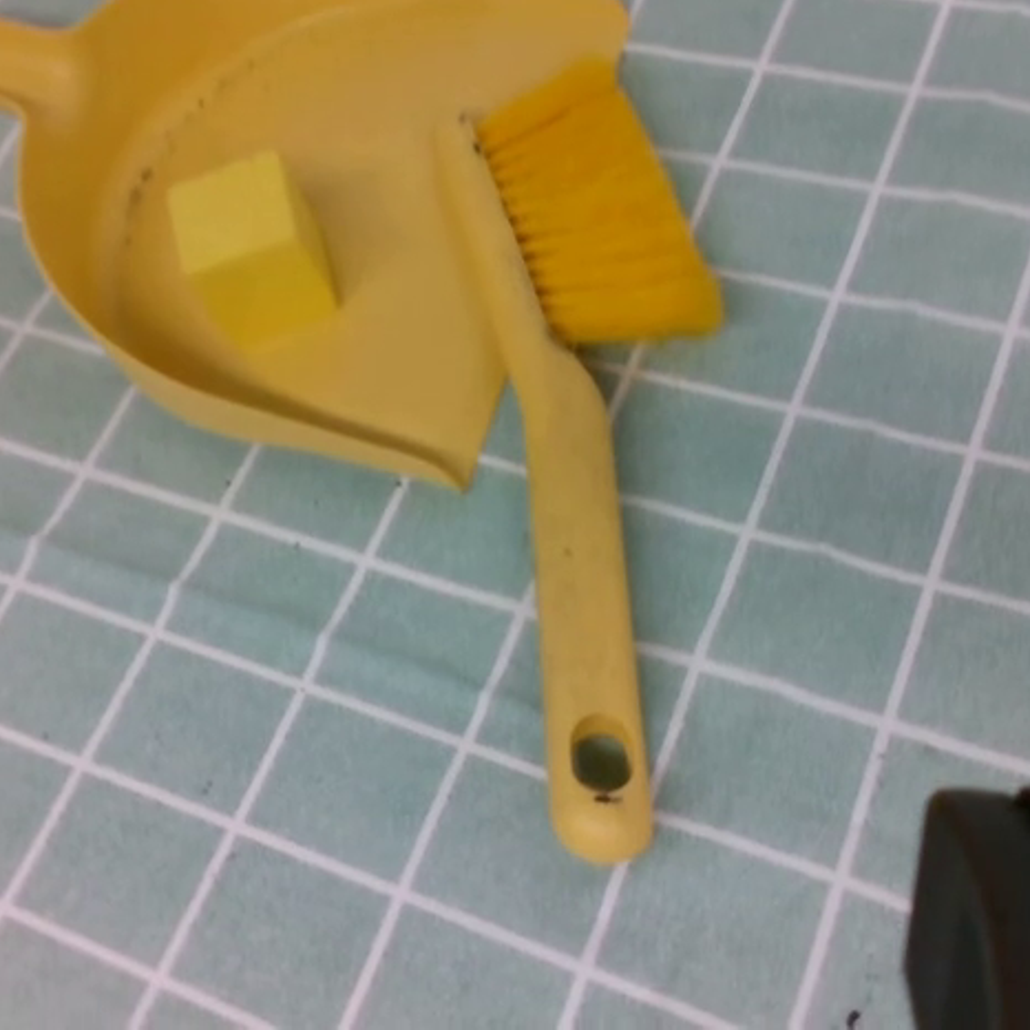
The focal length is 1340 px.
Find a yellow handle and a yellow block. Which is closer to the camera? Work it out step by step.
Yellow handle: pixel (595, 748), depth ≈ 32.2 cm
Yellow block: pixel (253, 255), depth ≈ 38.2 cm
Compare the depths: 32.2 < 38.2
Answer: yellow handle
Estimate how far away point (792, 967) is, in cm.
30.2
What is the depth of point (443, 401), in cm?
38.9
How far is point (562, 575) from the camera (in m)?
0.33
